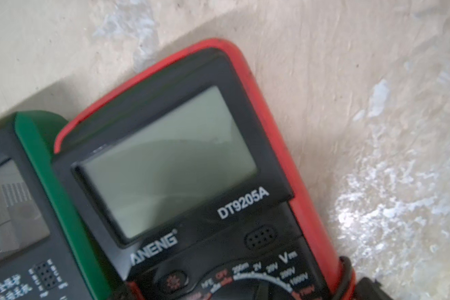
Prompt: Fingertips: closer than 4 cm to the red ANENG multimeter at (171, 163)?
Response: no

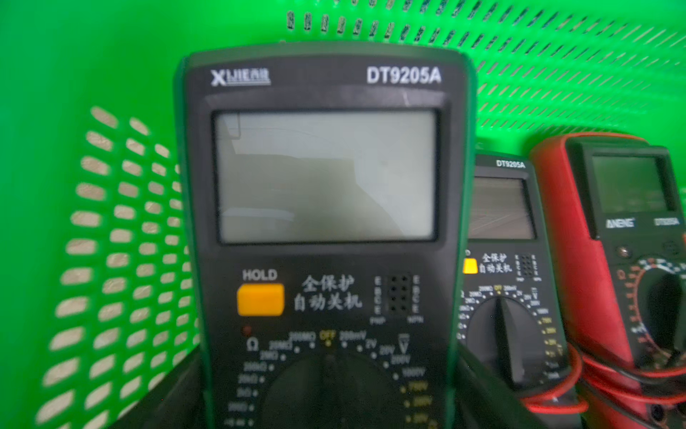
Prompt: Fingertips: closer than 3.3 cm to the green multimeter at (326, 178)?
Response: no

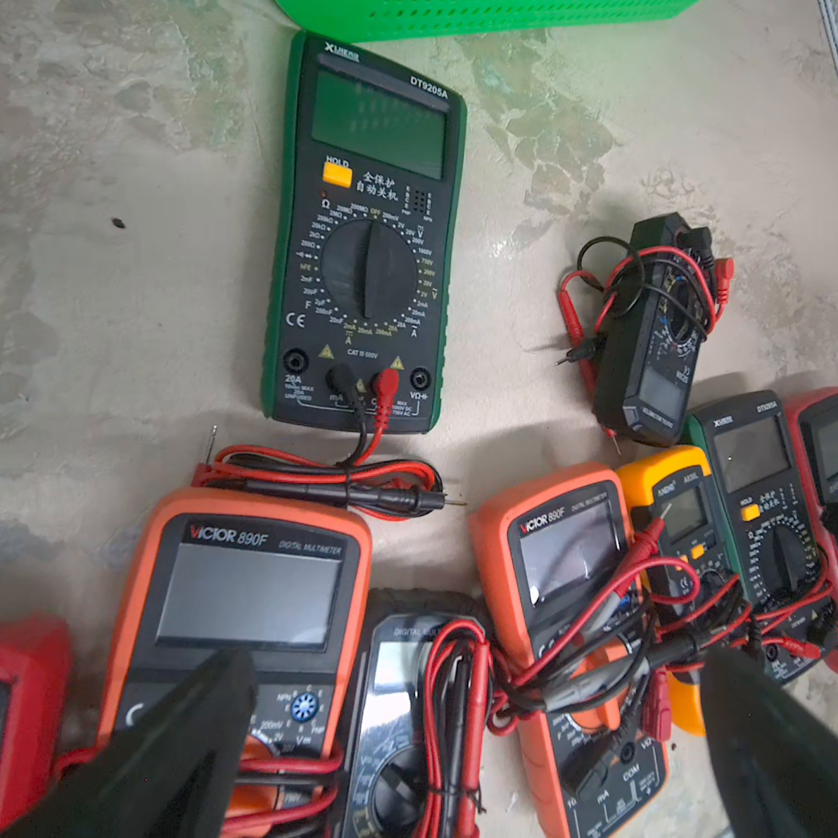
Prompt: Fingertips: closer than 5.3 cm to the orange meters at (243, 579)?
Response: no

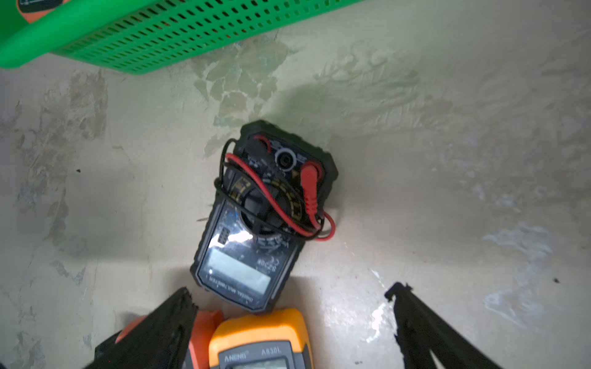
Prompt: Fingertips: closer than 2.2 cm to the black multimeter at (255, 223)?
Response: no

